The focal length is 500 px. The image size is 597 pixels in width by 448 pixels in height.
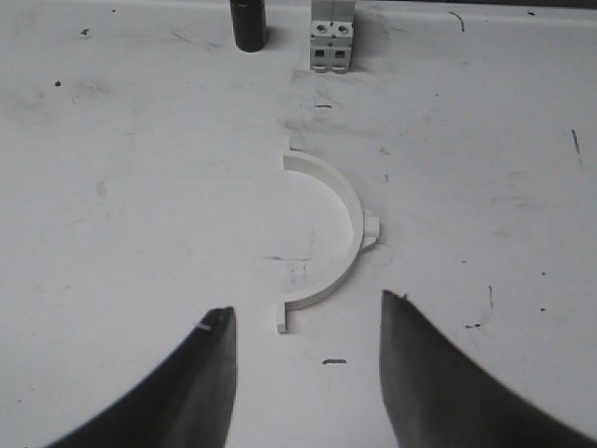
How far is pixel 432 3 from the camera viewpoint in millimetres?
487

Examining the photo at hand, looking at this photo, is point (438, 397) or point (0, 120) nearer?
point (438, 397)

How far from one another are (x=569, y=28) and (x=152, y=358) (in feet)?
1.540

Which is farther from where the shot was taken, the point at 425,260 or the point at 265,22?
the point at 265,22

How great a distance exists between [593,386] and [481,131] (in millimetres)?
208

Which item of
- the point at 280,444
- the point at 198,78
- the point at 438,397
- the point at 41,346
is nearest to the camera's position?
the point at 438,397

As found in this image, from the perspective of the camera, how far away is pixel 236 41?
0.457 metres

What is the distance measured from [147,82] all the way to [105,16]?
9.7 cm

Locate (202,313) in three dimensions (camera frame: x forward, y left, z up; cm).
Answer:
(35.0, 6.7, -6.2)

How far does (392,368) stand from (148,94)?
0.392m

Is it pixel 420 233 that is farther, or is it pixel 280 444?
pixel 420 233

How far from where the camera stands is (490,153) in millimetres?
409

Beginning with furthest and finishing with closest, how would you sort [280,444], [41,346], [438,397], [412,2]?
[412,2], [41,346], [280,444], [438,397]

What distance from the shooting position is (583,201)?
0.388m

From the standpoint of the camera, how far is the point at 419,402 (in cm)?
8.7

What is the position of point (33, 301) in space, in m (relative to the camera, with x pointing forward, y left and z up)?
(0.353, 0.184, -0.054)

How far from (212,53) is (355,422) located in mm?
336

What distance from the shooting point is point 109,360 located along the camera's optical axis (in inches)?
13.20

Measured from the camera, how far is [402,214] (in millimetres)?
384

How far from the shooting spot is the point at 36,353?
0.338m

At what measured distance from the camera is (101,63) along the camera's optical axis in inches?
17.83

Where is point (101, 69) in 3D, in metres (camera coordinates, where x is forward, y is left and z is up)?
(0.450, 0.177, 0.139)

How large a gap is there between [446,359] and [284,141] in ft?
1.126
